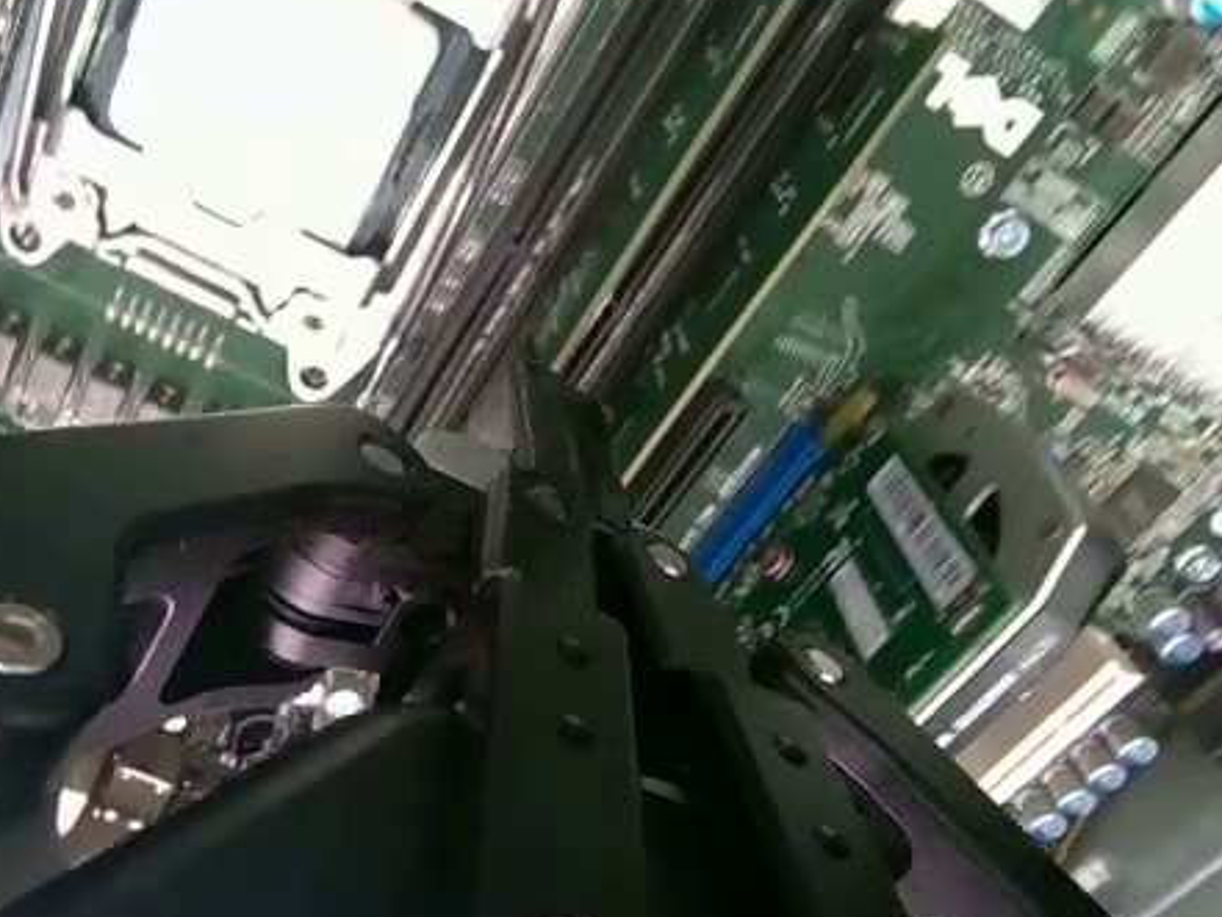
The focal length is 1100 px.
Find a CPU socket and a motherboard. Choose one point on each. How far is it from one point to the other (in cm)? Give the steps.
CPU socket: at (297, 34), depth ≈ 16.8 cm
Motherboard: at (59, 126), depth ≈ 17.7 cm
Difference across the image ≈ 4.2 cm
Depth difference = 17.7 − 16.8 = 0.9 cm
Total distance = √(difference across the image² + depth difference²) = √(4.2² + 0.9²) = 4.3 cm
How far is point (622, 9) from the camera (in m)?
0.170
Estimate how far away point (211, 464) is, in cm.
10.2
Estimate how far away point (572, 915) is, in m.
0.069
